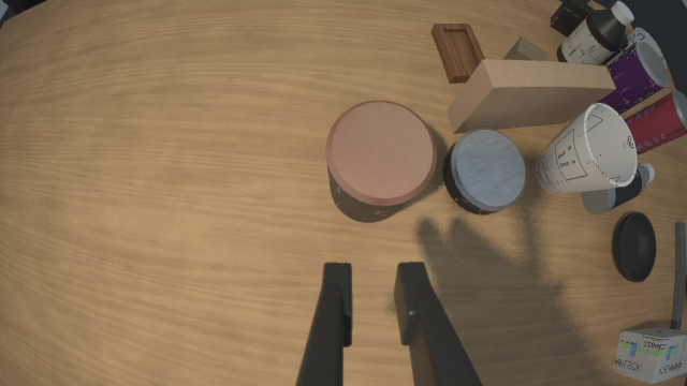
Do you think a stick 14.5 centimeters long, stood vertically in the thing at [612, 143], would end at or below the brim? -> no
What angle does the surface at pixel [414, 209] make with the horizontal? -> about 0°
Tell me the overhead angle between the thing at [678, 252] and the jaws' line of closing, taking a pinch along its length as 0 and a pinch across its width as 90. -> about 85°
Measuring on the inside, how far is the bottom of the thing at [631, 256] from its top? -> about 2.4 centimeters
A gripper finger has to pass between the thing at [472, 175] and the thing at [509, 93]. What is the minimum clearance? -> about 0.7 centimeters
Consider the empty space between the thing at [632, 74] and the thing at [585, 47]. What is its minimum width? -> about 0.8 centimeters
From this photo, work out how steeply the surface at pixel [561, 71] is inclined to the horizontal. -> about 0°
